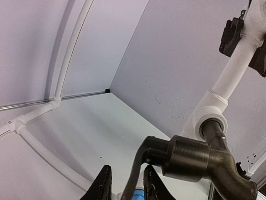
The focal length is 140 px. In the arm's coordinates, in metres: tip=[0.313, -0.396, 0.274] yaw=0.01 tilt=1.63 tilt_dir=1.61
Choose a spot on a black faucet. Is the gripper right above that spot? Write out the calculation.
Black faucet: at (195, 156)
Where the gripper would land: (129, 169)
Error right in the picture ≈ 0.032 m
Error up in the picture ≈ -0.007 m (measured in the arm's xy plane; from this camera angle, the point appears above the landing spot)
Picture right, in the arm's axes = (cos(yaw), sin(yaw)) = (cos(0.01), sin(0.01)) = (1.000, 0.010)
Picture up, in the arm's axes = (-sin(yaw), cos(yaw)) = (-0.010, 1.000)
Move = error right × picture right + error up × picture up = 0.032 × (1.000, 0.010) + (-0.007) × (-0.010, 1.000) = (0.032, -0.007) m
New position = tip + move = (0.313, -0.396) + (0.032, -0.007) = (0.345, -0.403) m
Length of the move = √(0.032² + (-0.007)²) = 0.033 m
Lined up (within 0.02 m)? 0.033 ≥ 0.02, so no
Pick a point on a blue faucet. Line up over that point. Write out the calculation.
Blue faucet: at (139, 194)
Where the gripper would land: (129, 169)
Error right in the picture ≈ 0.058 m
Error up in the picture ≈ 0.041 m (measured in the arm's xy plane; from this camera angle, the point appears below the landing spot)
Picture right, in the arm's axes = (cos(yaw), sin(yaw)) = (cos(0.01), sin(0.01)) = (1.000, 0.010)
Picture up, in the arm's axes = (-sin(yaw), cos(yaw)) = (-0.010, 1.000)
Move = error right × picture right + error up × picture up = 0.058 × (1.000, 0.010) + 0.041 × (-0.010, 1.000) = (0.058, 0.042) m
New position = tip + move = (0.313, -0.396) + (0.058, 0.042) = (0.371, -0.354) m
Length of the move = √(0.058² + 0.042²) = 0.072 m
Already lined up (within 0.02 m)? 0.072 ≥ 0.02, so no
